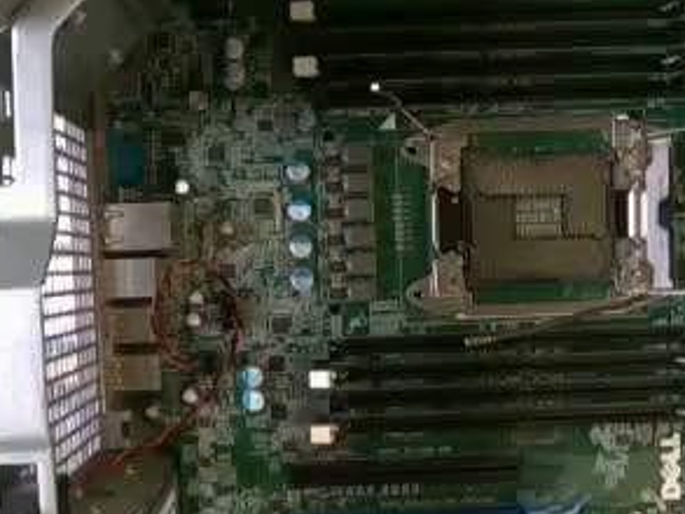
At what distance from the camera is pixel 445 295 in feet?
1.177

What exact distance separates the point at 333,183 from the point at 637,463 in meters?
0.164

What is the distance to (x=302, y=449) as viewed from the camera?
0.359 m

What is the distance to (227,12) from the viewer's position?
361 mm

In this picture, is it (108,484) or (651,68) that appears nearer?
(108,484)

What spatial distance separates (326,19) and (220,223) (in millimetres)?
88

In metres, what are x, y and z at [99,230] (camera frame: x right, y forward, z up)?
(-0.087, 0.327, 0.009)

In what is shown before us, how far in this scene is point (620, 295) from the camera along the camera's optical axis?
36.3 centimetres

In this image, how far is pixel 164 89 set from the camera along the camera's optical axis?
36.1 centimetres

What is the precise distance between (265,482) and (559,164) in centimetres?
16.9

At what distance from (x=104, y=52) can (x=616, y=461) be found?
246 millimetres

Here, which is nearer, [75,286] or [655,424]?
[75,286]

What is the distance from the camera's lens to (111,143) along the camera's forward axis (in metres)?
0.350

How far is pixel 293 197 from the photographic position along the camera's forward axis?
361mm

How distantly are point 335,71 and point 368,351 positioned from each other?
109 millimetres

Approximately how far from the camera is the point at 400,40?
0.363 m

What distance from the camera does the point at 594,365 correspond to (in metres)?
0.363

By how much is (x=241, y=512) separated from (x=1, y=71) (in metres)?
0.205

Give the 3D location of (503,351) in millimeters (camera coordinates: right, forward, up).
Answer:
(63, 361, -37)

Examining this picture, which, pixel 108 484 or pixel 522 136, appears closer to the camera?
pixel 108 484

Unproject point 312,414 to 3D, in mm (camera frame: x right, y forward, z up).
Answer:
(-12, 358, -62)
